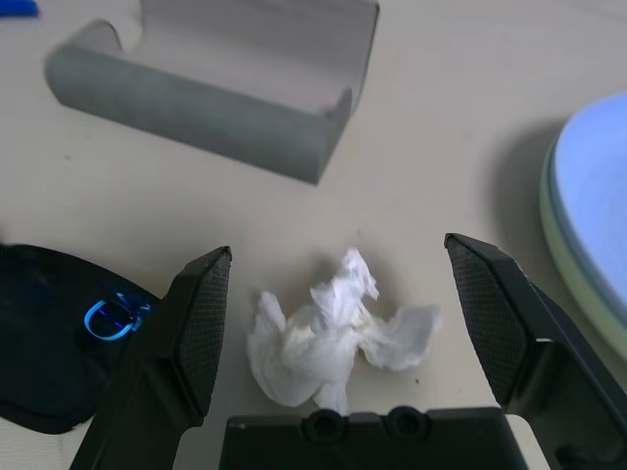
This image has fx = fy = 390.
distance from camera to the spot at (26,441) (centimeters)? Around 12 centimeters.
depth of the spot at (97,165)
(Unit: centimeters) 20 centimeters.
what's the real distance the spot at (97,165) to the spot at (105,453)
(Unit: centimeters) Around 17 centimeters.
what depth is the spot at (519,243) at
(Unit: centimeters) About 19 centimeters.
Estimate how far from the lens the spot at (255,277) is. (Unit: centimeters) Its depth is about 17 centimeters.
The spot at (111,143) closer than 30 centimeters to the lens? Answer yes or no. yes
